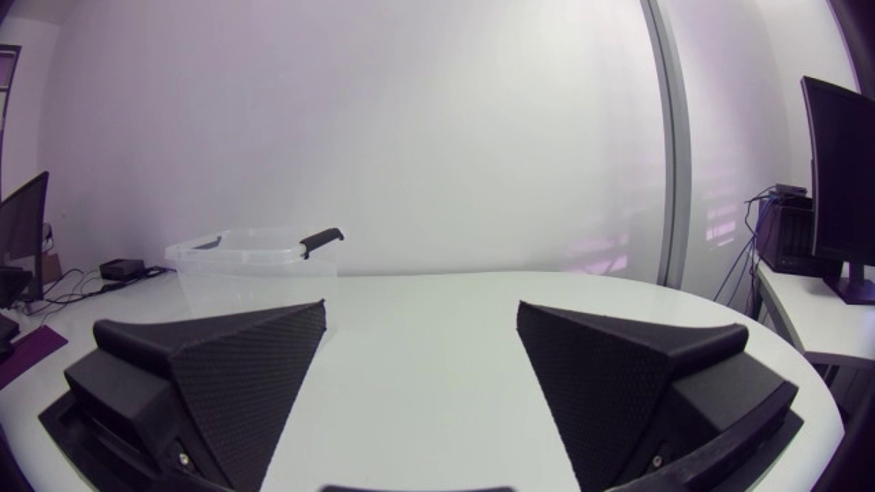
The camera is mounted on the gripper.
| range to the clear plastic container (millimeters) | 366 |
